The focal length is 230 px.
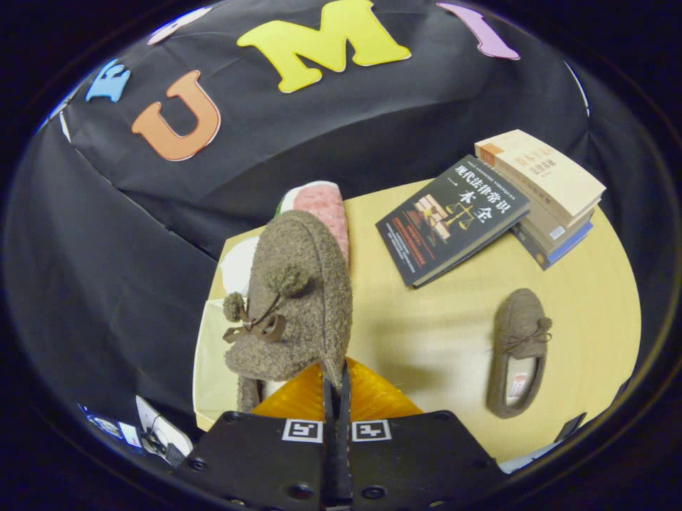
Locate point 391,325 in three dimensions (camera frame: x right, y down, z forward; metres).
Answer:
(0.089, 0.140, 0.378)

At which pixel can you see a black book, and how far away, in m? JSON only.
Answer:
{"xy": [450, 220], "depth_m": 0.356}

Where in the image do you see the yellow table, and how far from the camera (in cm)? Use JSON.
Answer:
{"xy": [436, 333], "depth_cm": 33.5}

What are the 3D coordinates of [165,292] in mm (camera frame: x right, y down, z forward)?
(-756, 179, 754)

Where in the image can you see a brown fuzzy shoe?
(298, 298)

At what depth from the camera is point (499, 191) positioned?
0.301 metres

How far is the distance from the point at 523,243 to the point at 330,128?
54.9 cm

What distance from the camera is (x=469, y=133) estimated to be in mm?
481

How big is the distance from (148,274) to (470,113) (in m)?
1.304

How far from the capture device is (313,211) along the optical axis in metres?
0.451

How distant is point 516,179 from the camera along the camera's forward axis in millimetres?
284

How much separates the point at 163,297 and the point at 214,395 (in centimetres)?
68.2

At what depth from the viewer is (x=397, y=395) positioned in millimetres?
86

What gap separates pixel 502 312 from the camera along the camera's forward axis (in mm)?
269

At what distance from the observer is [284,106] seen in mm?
451

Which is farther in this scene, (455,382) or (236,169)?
(236,169)

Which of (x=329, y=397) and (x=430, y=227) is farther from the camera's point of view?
(x=430, y=227)

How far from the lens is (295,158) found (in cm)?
58.9

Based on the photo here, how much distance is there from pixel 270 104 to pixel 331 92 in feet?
0.527

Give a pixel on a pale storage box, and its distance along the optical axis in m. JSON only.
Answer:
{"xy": [207, 369], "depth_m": 0.321}

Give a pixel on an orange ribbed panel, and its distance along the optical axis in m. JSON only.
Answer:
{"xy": [372, 399], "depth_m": 0.086}

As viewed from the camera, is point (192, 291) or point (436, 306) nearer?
point (436, 306)
